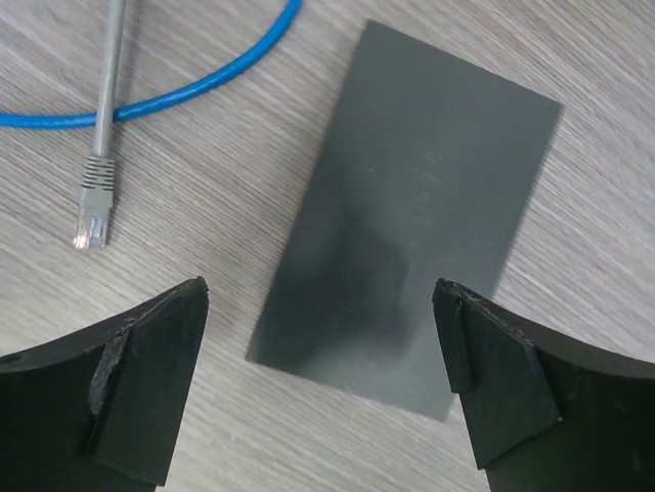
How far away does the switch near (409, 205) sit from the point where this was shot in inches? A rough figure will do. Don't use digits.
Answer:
Seven inches.
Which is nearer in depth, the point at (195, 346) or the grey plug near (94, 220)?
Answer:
The point at (195, 346).
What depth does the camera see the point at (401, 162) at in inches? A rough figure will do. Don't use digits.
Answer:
Seven inches.
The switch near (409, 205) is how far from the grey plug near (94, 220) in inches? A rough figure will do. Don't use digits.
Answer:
Six inches.
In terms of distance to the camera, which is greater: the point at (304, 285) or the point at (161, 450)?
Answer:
The point at (304, 285).
